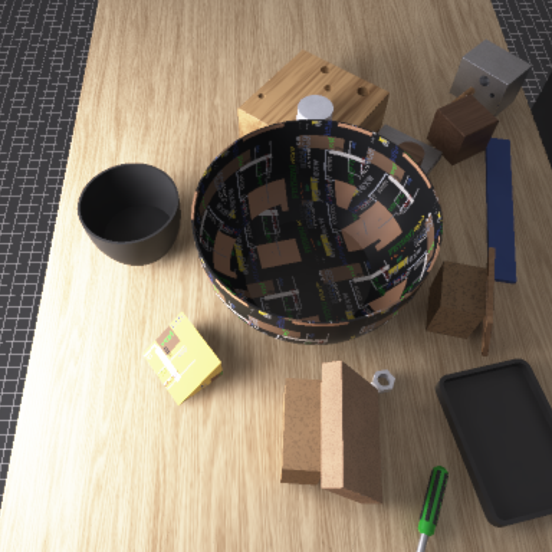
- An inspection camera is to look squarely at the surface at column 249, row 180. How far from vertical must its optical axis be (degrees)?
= 72
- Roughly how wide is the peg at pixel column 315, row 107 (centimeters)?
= 4.0
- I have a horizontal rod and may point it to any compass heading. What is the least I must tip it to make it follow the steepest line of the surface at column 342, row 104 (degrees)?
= 0
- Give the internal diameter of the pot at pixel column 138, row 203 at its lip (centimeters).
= 10.0
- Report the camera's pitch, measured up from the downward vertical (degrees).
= 30
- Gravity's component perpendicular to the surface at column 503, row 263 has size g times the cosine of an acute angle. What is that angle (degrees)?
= 0
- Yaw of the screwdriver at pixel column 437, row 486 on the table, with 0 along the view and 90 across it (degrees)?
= 20
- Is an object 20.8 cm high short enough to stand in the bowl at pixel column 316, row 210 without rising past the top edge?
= No.
